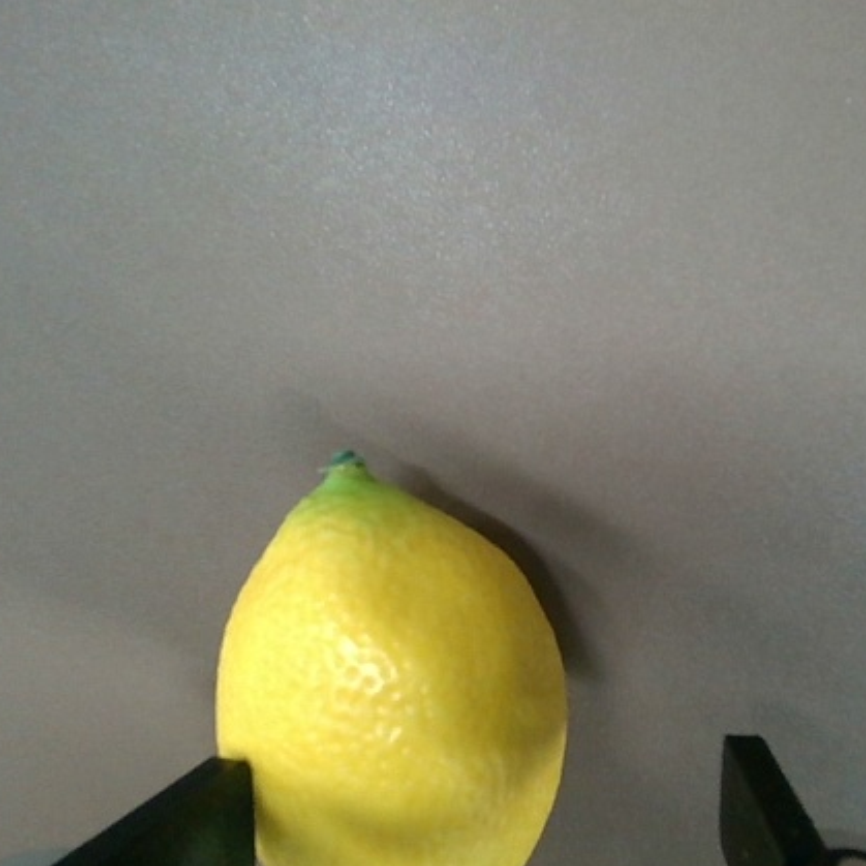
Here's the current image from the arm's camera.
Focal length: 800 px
In the gripper's camera frame, the direction toward the lemon is up.
Relative to the end effector, the lemon falls on the left.
From the lens, the lemon is about 12.8 centimeters away.
